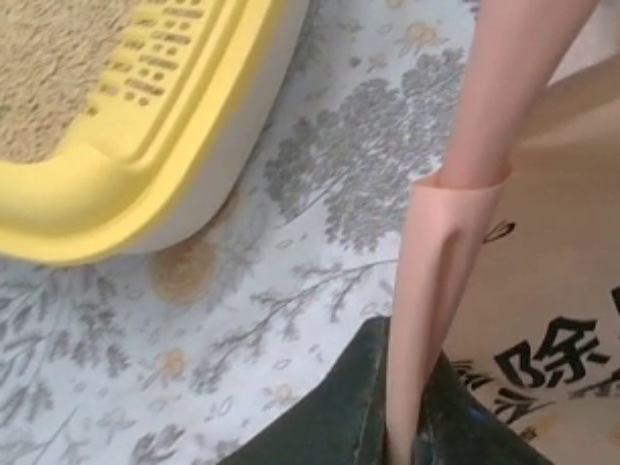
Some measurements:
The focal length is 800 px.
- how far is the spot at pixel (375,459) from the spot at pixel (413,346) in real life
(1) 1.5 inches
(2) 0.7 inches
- (2)
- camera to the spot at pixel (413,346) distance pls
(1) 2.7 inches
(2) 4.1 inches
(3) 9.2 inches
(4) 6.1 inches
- (2)
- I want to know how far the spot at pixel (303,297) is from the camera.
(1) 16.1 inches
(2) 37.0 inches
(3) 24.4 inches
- (1)
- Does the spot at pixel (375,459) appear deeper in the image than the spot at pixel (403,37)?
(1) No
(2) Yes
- (1)
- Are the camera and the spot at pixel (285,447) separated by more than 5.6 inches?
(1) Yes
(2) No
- (2)
